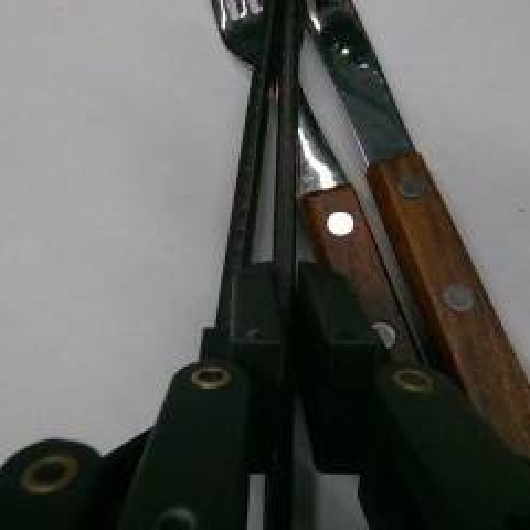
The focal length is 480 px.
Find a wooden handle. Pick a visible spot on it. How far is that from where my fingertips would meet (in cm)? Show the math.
Where the fingertips would meet: pixel (273, 293), depth ~ 11.2 cm
Wooden handle: pixel (482, 367), depth ~ 9.4 cm
Forward = object depth - fingertip depth = 9.4 - 11.2 = -1.8 cm
Right of the fingertips ~ 4.0 cm
Down from the fingertips ~ 1.4 cm
Straight-line distance = sqrt(forward**2 + right**2 + down**2) = sqrt((-1.8)**2 + 4.0**2 + 1.4**2) = 4.6 cm
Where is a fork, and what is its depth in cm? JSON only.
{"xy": [345, 248], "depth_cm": 10.7}
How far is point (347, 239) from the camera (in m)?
0.108
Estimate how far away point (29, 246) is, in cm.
12.7
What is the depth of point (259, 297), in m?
0.082
